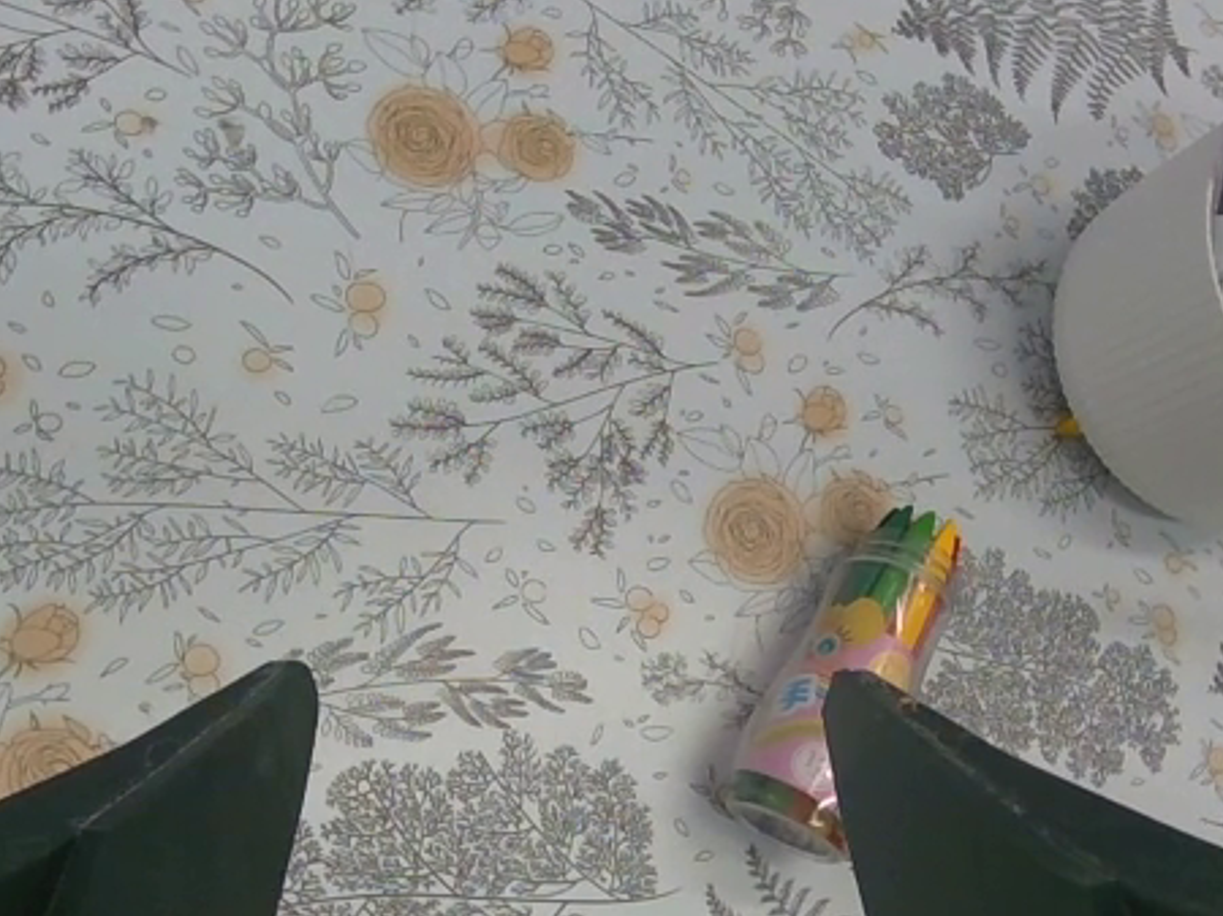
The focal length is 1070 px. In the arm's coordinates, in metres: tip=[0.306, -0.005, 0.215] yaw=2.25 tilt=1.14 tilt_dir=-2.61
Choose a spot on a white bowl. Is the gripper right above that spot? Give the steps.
White bowl: at (1210, 349)
Going straight down, the gripper lands at: (386, 762)
Offset right in the picture ≈ 0.246 m
Offset up in the picture ≈ 0.131 m
Picture right, in the arm's axes = (cos(yaw), sin(yaw)) = (cos(2.25), sin(2.25)) = (-0.628, 0.778)
Picture up, in the arm's axes = (-sin(yaw), cos(yaw)) = (-0.778, -0.628)
Move = offset right * picture right + offset up * picture up = 0.246 * (-0.628, 0.778) + 0.131 * (-0.778, -0.628) = (-0.256, 0.109) m
Target = tip + move = (0.306, -0.005) + (-0.256, 0.109) = (0.050, 0.104) m
Distance to move = sqrt((-0.256)^2 + 0.109^2) = 0.278 m
Lined up (within 0.02 m)? 0.278 >= 0.02, so no
